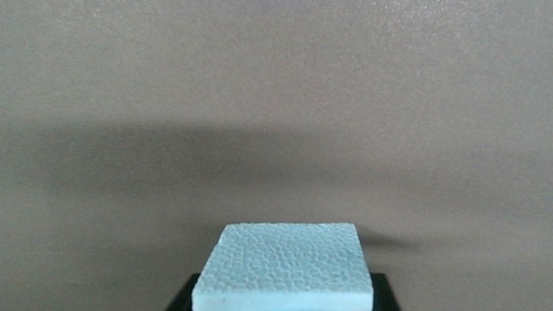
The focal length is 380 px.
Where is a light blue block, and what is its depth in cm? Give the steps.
Pixel: (282, 282)
Edges: (192, 308), (372, 308)
Apparent size = 372 - 192 = 180 px
Actual size: about 5.7 cm
Distance = focal length * actual size / apparent size = 380 * 5.7 / 180 = 12.0 cm
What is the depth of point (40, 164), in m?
0.17
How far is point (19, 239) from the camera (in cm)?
17.6
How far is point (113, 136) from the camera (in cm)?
16.6
